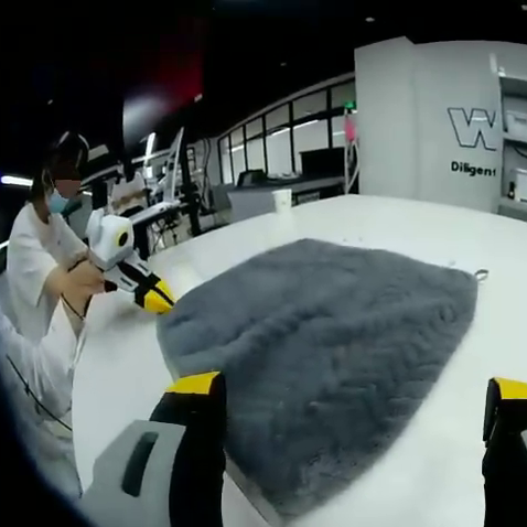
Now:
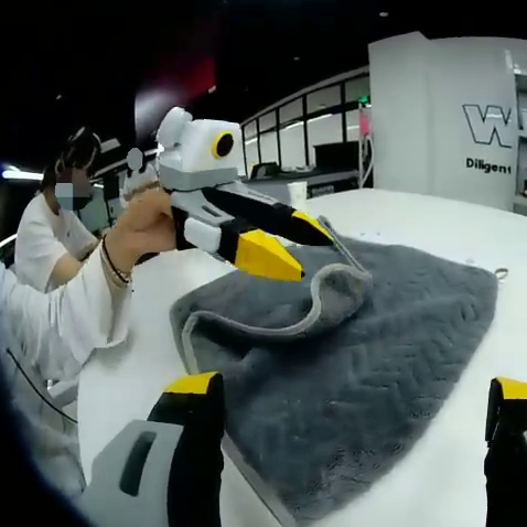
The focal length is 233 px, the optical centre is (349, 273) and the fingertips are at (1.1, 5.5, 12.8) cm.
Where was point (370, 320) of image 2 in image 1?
[350, 323]
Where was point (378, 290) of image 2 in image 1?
[358, 294]
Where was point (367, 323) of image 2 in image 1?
[347, 326]
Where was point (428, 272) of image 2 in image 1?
[407, 276]
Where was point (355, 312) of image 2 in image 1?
[335, 316]
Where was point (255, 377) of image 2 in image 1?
[237, 378]
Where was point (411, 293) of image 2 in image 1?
[390, 296]
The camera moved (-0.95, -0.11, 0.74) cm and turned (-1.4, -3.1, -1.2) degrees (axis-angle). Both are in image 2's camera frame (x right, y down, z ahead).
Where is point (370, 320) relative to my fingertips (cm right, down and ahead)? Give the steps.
Same point in image 1: (350, 323)
Lens distortion: small
Corrected for the turn = (350, 323) rotated by (1.4, 3.1, 1.2) degrees = (362, 317)
Shift in x = 362 − 370 = -8 px, too small to triangulate
Estimated depth ≈ 22.6 cm
Right of the camera ≈ 2.1 cm
Down from the camera ≈ 4.7 cm
Offset = (right, down, depth) − fingertips = (2.1, 4.7, 22.6) − (1.1, 5.5, 12.8) = (1.0, -0.8, 9.8) cm
Between the fingers? no
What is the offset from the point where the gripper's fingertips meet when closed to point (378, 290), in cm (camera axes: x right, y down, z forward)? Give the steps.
Same point in image 1: (358, 294)
Lens distortion: small
Corrected for the turn = (358, 294) rotated by (1.4, 3.1, 1.2) degrees = (370, 289)
Shift in x = 370 − 378 = -8 px, too small to triangulate
Estimated depth ≈ 27.3 cm
Right of the camera = (x − centre x) × depth ÷ focal length = (378 − 349) × 27.3 ÷ 233 = 3.4 cm
Down from the camera = (y − centre y) × depth ÷ focal length = (290 − 273) × 27.3 ÷ 233 = 2.0 cm
Offset = (right, down, depth) − fingertips = (3.4, 2.0, 27.3) − (1.1, 5.5, 12.8) = (2.3, -3.5, 14.5) cm
Between the fingers? no
